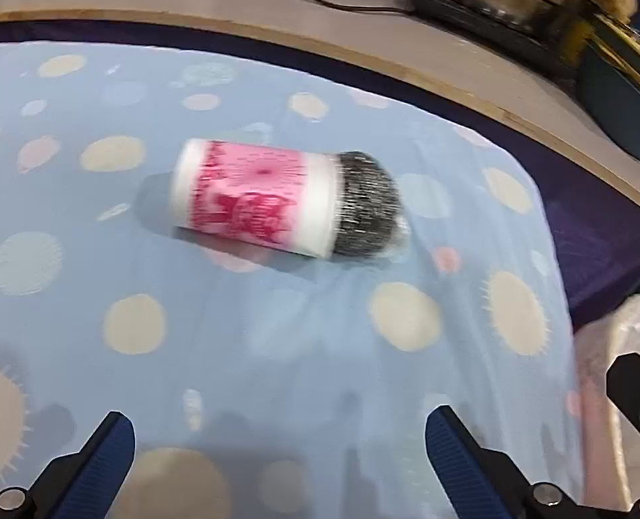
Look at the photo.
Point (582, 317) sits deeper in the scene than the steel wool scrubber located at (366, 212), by 48 cm.
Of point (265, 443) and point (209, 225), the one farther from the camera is point (209, 225).
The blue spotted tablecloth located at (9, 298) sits 18 cm from the camera.
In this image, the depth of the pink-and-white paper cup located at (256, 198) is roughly 20 cm.
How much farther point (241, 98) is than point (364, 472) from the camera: 15 cm.
